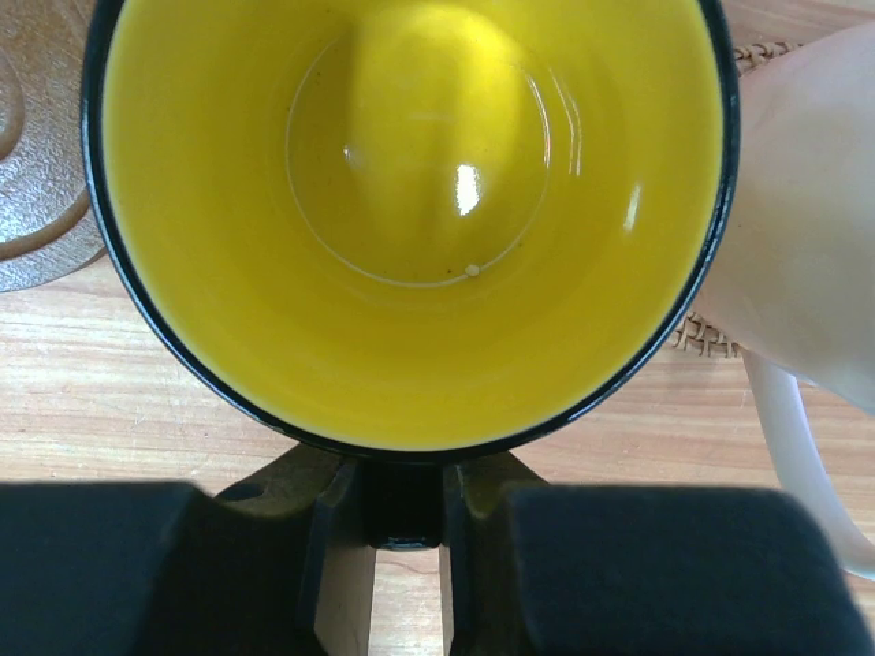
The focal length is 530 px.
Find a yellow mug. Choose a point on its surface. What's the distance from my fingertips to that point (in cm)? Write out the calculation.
Where the fingertips would meet: at (410, 394), depth ≈ 14.9 cm
Yellow mug: at (414, 224), depth ≈ 13.8 cm
Forward = object depth - fingertip depth = 13.8 - 14.9 = -1.1 cm
Right of the fingertips ≈ 0.2 cm
Down from the fingertips ≈ -4.5 cm
Straight-line distance = √(forward² + right² + down²) = √((-1.1)² + 0.2² + (-4.5)²) = 4.6 cm
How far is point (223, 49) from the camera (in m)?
0.09
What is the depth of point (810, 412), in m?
0.20
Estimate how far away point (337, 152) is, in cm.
13.4
